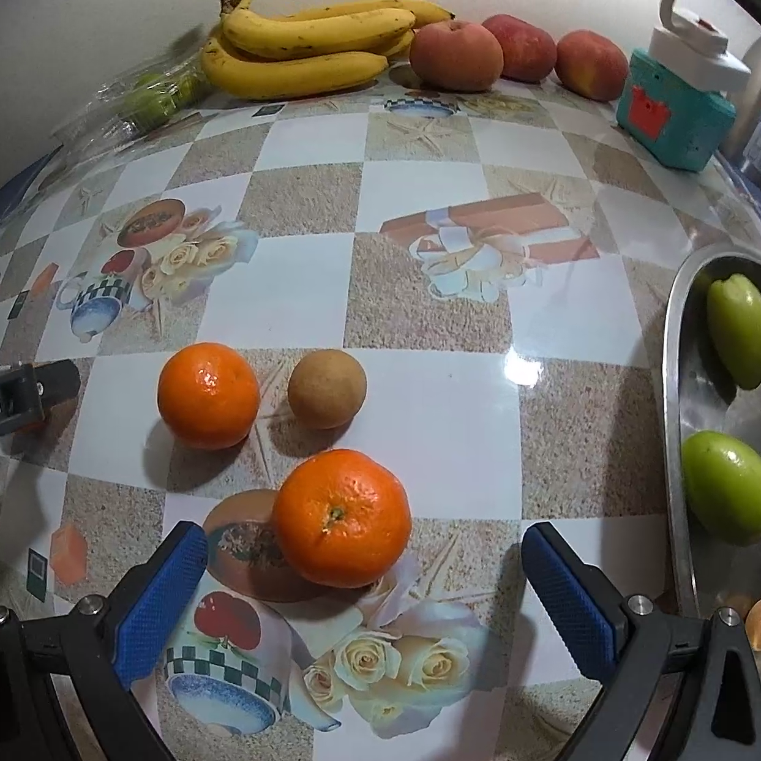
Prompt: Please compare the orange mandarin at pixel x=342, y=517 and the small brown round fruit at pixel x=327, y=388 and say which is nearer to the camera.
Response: The orange mandarin.

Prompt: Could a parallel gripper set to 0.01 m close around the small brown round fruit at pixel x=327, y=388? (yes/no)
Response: No.

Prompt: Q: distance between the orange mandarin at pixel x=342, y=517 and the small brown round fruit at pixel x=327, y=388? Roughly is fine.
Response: 0.04 m.

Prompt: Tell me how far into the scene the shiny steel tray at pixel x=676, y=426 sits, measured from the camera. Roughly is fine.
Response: 0.09 m.

